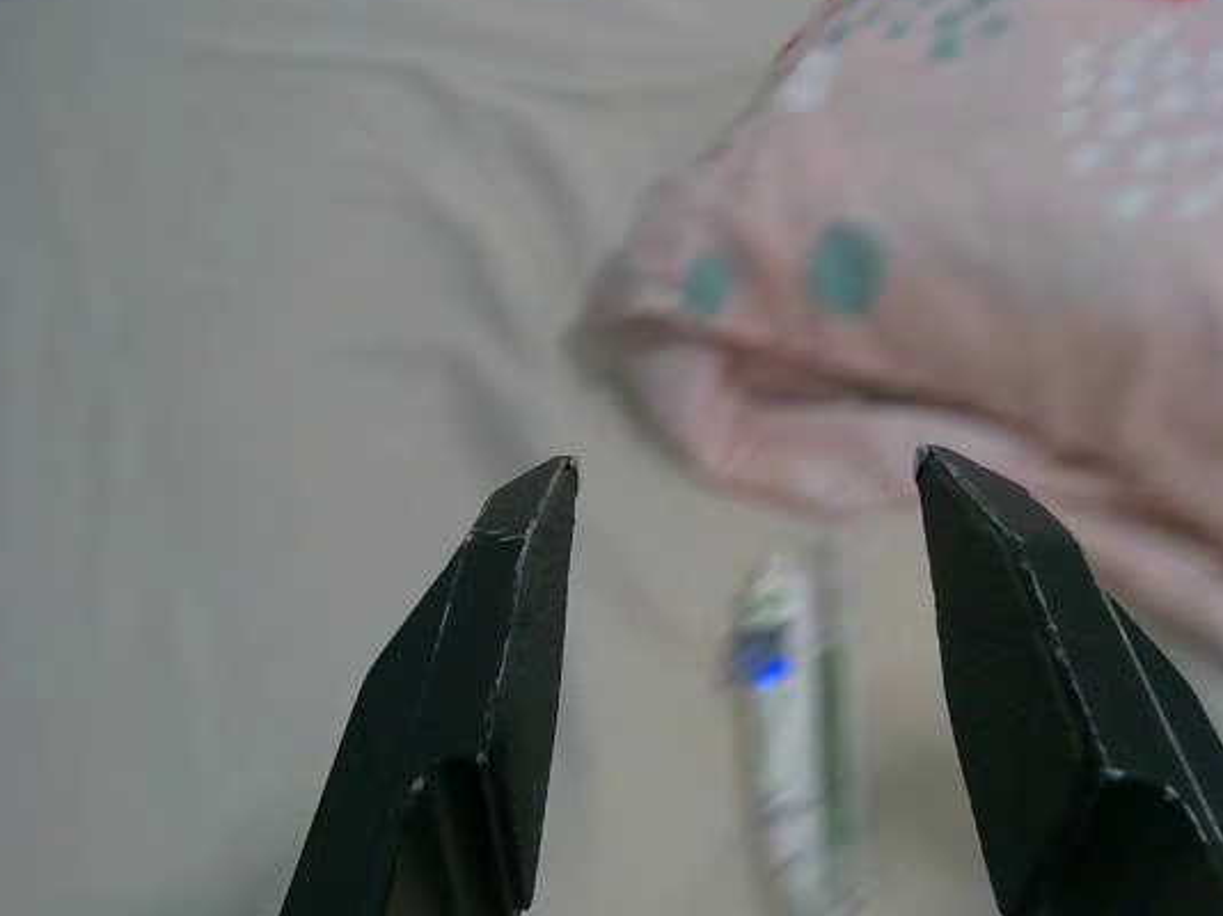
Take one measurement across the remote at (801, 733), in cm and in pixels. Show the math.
Real size ≈ 4.7 cm
Edges: (736, 742), (854, 727)
Size in pixels = √((854 − 736)² + (742 − 727)²) = 119 px
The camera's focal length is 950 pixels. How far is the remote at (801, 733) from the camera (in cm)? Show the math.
Distance from the camera = focal length × real size / size in pixels = 950 × 4.7 / 119 = 37.5 cm
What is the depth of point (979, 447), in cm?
42.3
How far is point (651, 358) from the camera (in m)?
0.463
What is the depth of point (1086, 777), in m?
0.069
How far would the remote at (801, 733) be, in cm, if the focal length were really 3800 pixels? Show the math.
Distance from the camera = focal length × real size / size in pixels = 3800 × 4.7 / 119 = 150.1 cm
